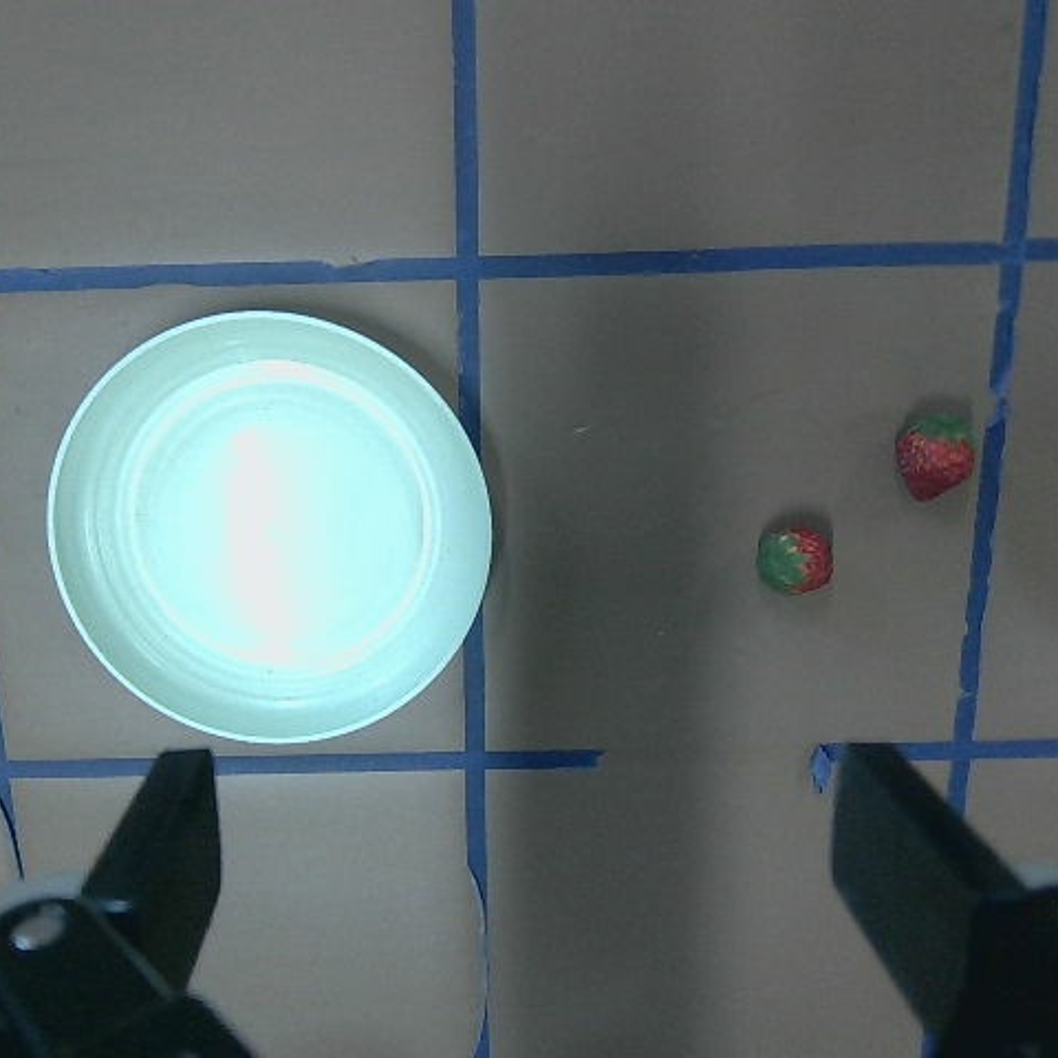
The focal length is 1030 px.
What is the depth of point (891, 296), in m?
0.452
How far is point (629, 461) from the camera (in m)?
0.470
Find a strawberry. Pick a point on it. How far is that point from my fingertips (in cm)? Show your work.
Where the fingertips would meet: at (523, 775), depth ≈ 15.9 cm
Strawberry: at (933, 441), depth ≈ 44.2 cm
Ahead = object depth − fingertip depth = 44.2 − 15.9 = 28.3 cm
Right of the fingertips ≈ 19.6 cm
Down from the fingertips ≈ -7.4 cm
Straight-line distance = √(ahead² + right² + down²) = √(28.3² + 19.6² + (-7.4)²) = 35.2 cm
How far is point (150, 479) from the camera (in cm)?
46.5
